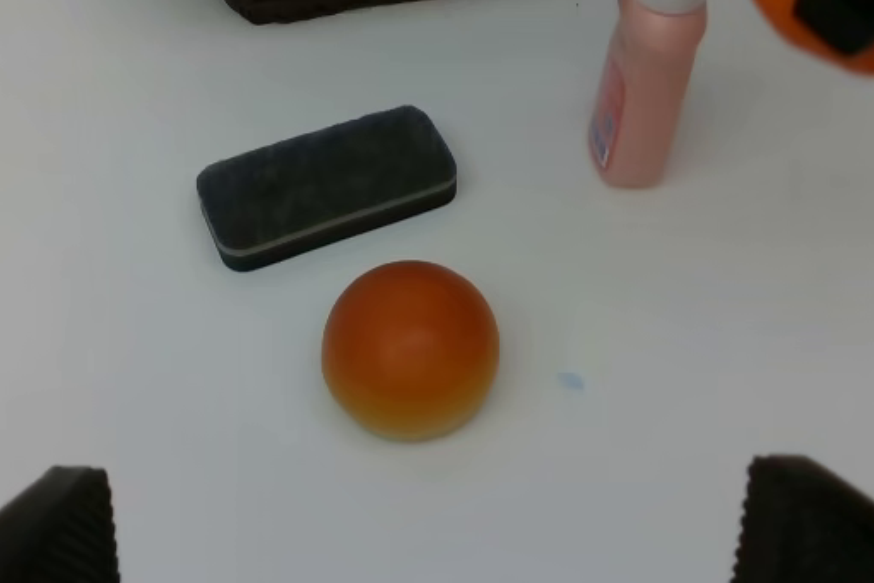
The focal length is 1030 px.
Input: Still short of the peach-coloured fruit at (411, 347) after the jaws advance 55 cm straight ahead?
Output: No
